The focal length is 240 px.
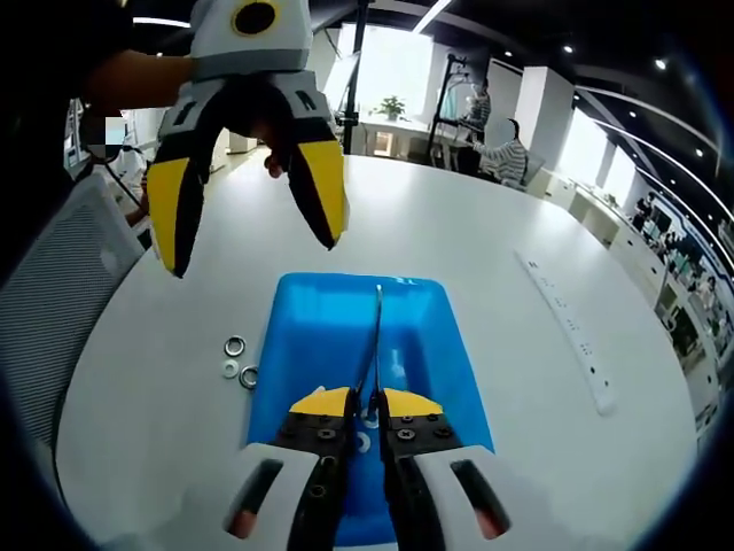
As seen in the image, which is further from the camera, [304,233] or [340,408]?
[304,233]

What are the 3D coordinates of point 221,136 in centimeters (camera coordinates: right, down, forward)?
(-206.9, -203.9, 250.6)

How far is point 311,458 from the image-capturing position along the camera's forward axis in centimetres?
5.3

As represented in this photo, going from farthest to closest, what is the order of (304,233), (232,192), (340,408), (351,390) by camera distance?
(232,192), (304,233), (351,390), (340,408)

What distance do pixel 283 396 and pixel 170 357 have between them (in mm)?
112

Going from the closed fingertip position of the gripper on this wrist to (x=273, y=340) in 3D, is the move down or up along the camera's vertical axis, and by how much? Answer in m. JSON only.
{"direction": "up", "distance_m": 0.026}

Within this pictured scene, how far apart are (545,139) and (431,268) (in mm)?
4294

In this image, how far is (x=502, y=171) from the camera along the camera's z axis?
5.495 feet

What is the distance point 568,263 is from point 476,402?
447 millimetres

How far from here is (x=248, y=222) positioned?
1.033 feet

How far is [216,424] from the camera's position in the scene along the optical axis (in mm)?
122

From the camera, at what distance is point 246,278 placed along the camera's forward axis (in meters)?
0.232

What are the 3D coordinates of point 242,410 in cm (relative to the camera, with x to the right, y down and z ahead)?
(-8.8, 9.1, 13.6)

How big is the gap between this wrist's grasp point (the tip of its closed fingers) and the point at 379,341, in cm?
7.1

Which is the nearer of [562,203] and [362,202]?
[362,202]

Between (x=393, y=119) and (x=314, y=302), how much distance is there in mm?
3082

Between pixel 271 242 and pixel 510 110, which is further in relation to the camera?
pixel 510 110

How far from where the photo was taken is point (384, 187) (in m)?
0.472

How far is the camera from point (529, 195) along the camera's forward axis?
72.2cm

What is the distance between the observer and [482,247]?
13.69 inches

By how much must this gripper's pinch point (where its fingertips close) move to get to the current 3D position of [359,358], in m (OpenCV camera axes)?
(-0.011, -0.001, 0.056)

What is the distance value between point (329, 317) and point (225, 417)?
0.115 metres

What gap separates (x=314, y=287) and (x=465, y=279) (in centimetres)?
18.9

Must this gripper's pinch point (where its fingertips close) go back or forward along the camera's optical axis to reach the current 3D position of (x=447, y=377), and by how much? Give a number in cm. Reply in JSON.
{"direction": "forward", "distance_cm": 2.2}

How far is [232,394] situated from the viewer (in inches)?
5.61

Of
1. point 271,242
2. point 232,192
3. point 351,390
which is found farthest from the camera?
point 232,192

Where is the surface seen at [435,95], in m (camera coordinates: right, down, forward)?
(1.023, -2.845, 2.836)
